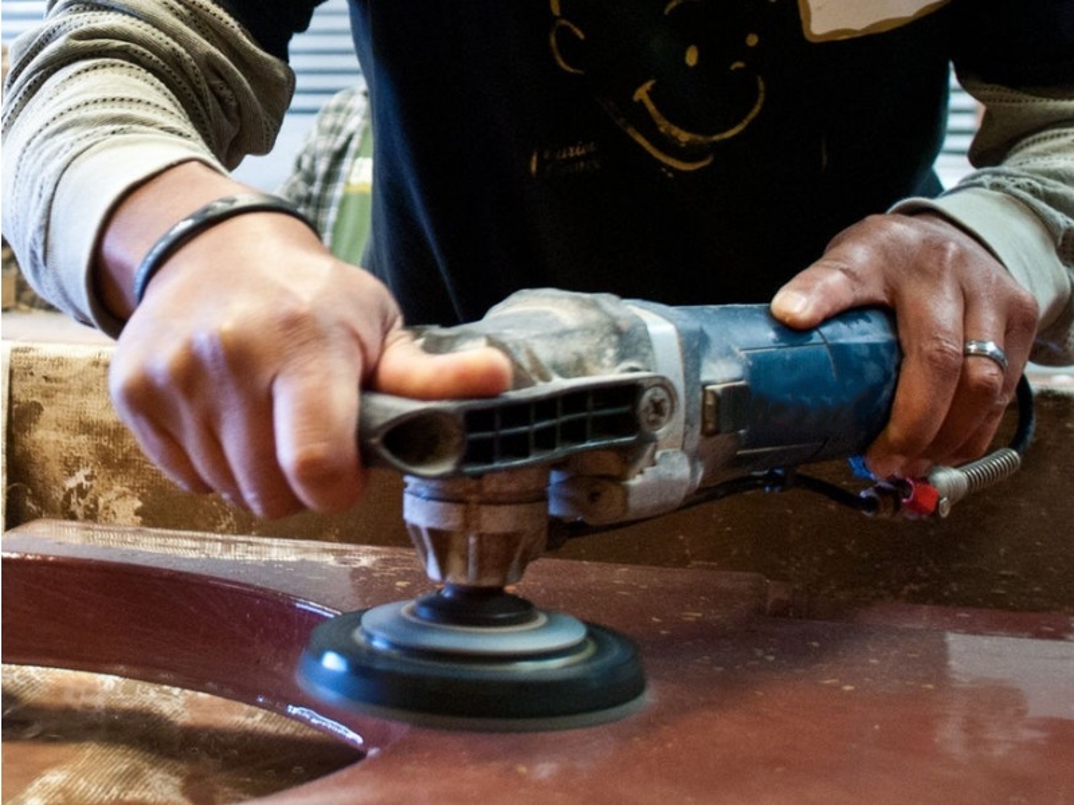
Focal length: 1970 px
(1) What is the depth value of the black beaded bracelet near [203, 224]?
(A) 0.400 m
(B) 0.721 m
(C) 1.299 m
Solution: (B)
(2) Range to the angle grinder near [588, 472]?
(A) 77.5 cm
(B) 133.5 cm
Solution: (A)
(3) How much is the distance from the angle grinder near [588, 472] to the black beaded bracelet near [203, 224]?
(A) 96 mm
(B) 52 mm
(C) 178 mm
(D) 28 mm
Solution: (C)
